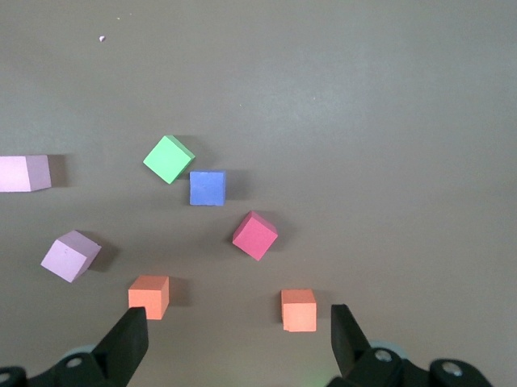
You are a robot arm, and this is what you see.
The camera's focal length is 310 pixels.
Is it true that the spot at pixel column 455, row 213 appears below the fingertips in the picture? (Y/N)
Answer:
N
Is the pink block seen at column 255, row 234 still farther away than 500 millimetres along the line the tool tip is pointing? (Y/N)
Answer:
N
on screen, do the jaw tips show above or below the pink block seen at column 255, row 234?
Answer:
below
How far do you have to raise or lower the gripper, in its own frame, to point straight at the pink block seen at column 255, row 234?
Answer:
down by 55 millimetres
